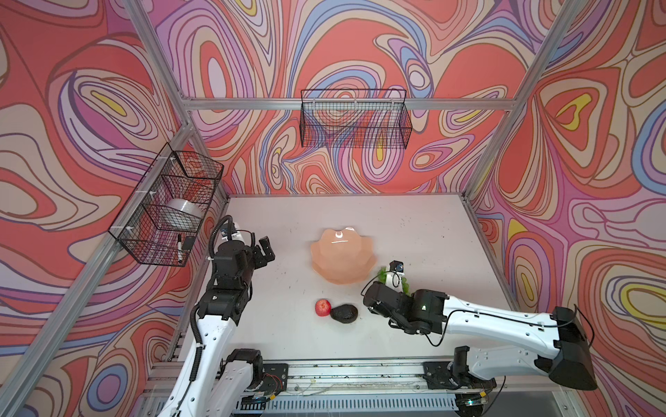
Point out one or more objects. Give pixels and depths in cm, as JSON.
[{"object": "black vent grille strip", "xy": [355, 403], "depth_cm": 71.0}]
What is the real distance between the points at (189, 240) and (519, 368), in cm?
87.7
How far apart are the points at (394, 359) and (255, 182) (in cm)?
93.8
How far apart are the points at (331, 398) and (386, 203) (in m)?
0.819
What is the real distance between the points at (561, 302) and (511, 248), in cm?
25.9
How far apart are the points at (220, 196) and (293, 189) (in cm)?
35.2
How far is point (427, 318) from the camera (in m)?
0.512
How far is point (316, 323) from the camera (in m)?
0.849
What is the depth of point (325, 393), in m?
0.724
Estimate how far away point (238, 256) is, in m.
0.556
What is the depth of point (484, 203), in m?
1.155
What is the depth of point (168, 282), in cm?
85.3
